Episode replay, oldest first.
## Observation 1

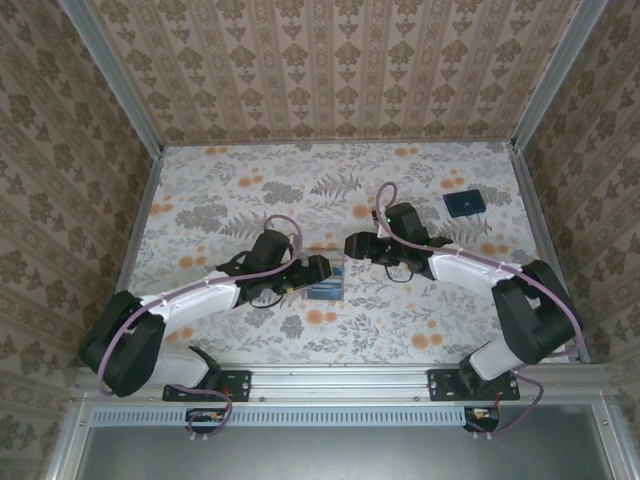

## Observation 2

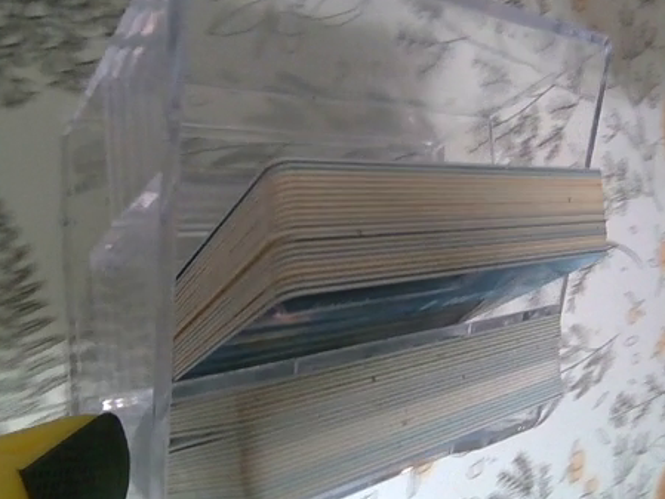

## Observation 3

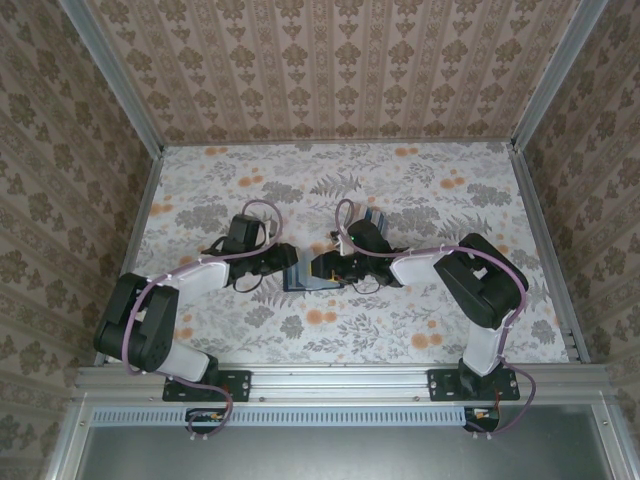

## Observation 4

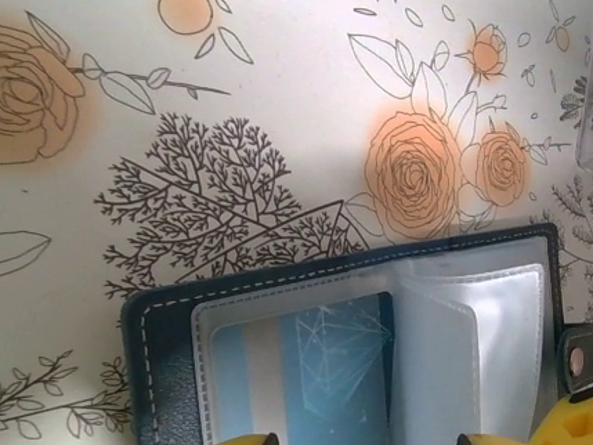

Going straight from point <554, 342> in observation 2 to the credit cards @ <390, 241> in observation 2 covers 0.07 m.
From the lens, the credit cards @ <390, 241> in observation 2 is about 0.09 m away.
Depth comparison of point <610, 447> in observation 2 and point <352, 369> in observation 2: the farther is point <610, 447> in observation 2.
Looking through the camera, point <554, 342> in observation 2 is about 0.14 m away.
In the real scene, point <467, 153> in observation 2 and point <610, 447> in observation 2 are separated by 0.17 m, point to point.
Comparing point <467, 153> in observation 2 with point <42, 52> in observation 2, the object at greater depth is point <467, 153> in observation 2.
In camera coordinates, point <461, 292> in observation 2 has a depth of 0.11 m.
